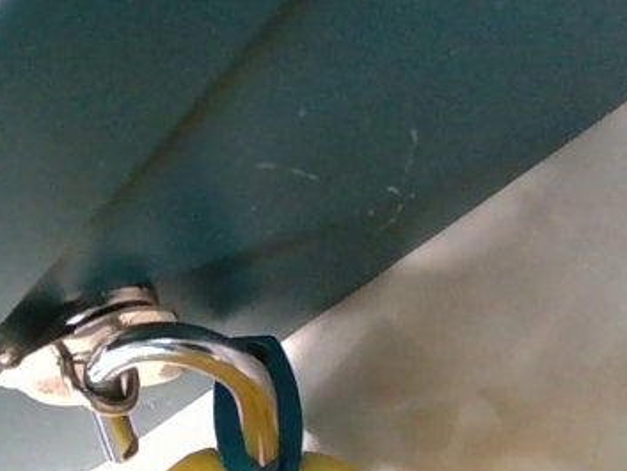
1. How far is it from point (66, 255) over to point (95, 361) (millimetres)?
About 16 mm.
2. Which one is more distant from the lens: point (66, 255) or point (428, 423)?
Point (428, 423).
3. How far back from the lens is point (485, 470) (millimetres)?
About 94 mm.
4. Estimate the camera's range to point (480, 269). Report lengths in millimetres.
About 95 mm.
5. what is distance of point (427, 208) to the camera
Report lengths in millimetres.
About 90 mm.
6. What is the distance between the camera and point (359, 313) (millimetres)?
About 108 mm.
